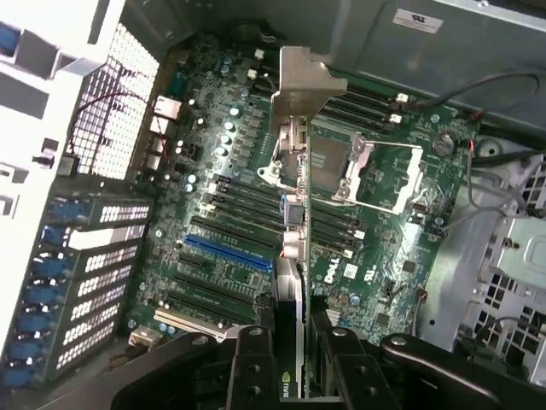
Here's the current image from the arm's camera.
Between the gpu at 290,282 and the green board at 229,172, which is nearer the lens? gpu
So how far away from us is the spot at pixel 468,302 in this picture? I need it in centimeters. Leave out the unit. 34.0
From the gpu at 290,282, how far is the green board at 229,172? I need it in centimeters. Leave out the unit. 21.2
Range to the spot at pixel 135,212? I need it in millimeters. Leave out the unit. 310
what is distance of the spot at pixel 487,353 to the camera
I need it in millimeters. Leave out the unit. 259
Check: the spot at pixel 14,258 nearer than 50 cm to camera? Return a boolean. true
